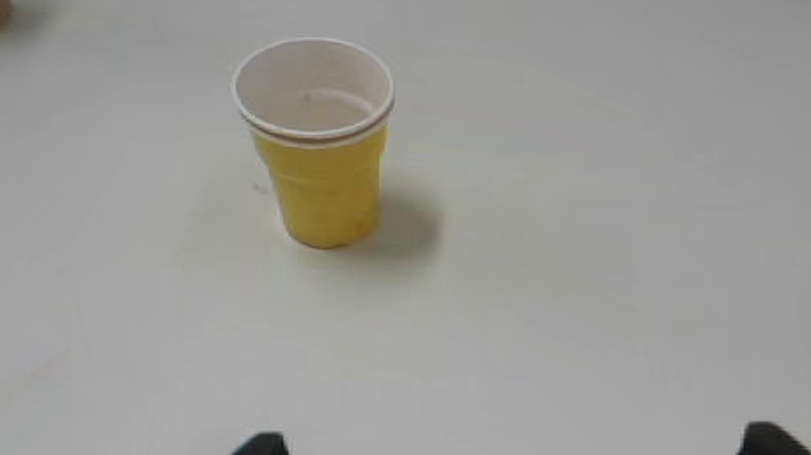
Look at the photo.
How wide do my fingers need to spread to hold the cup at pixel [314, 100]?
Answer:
approx. 6.0 centimetres
